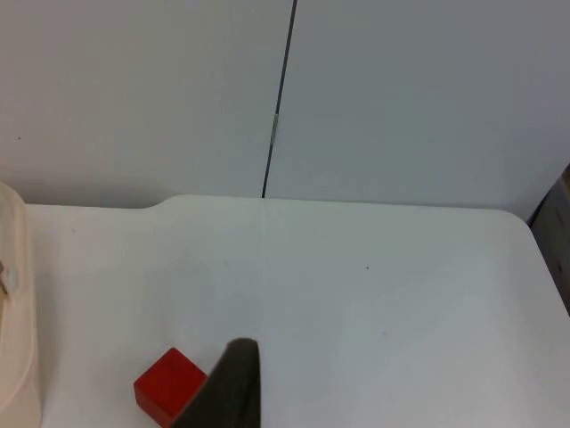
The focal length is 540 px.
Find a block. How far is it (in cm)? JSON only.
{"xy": [170, 384], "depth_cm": 49.5}
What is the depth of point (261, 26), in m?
0.540
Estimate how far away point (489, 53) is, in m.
0.584
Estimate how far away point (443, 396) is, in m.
0.579
